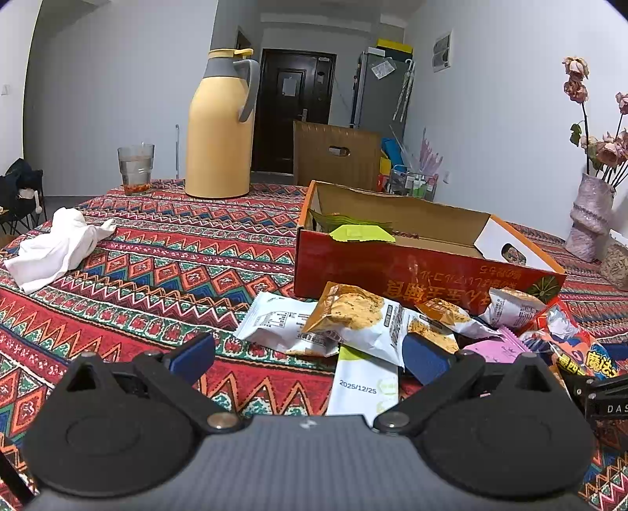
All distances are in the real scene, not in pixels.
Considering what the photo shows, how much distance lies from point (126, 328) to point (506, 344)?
33.3 cm

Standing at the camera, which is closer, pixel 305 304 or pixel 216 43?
pixel 305 304

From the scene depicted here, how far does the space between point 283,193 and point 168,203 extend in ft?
0.83

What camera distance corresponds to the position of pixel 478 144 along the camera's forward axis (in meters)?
1.40

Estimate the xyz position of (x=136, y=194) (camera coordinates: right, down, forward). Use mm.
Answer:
(-374, -147, 543)

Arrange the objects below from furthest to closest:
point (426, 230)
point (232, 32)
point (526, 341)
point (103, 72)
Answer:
1. point (232, 32)
2. point (103, 72)
3. point (426, 230)
4. point (526, 341)

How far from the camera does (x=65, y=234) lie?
0.897 ft

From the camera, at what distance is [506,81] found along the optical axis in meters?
1.05

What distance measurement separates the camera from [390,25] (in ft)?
8.93

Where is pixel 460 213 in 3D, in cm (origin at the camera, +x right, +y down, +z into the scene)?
(26.1, -8.5, 45.5)

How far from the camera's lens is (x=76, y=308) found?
0.21 meters

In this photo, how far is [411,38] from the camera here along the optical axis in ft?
8.04

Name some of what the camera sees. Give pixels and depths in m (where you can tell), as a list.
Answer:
- yellow thermos jug [220, 126]: 0.494 m
- white-and-green packet [363, 383]: 0.167 m
- red cardboard box [412, 267]: 0.259 m
- glass [136, 169]
- white cloth [55, 246]

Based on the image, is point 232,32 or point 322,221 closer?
point 322,221

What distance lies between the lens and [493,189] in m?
1.27

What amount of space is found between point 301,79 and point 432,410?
5.00 metres

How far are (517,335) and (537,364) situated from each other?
0.716 feet

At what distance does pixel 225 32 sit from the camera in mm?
2236
